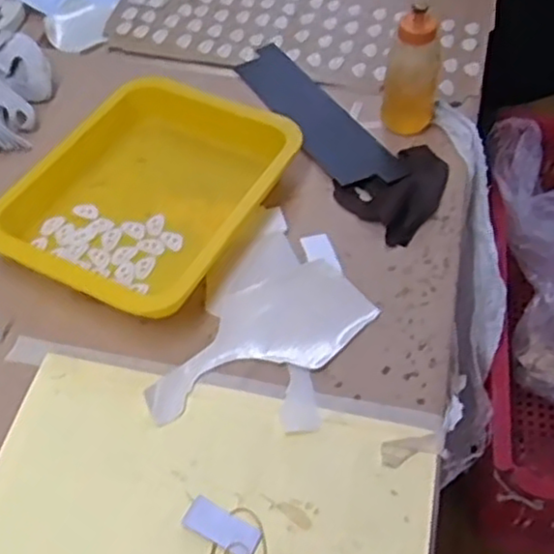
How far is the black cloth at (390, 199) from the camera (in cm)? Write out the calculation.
Endpoints: (425, 145), (361, 220)
Actual span ≈ 9.5 cm
Apparent span = √((425 - 361)² + (220 - 145)²) = 99 px
Focal length ≈ 700 px
Distance = focal length · actual span / apparent span = 700 · 9.5 / 99 = 67.2 cm
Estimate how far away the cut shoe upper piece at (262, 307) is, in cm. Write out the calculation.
Endpoints: (278, 208), (160, 425)
Actual span ≈ 20.3 cm
Apparent span = √((278 - 160)² + (425 - 208)²) = 247 px
Distance = focal length · actual span / apparent span = 700 · 20.3 / 247 = 57.5 cm
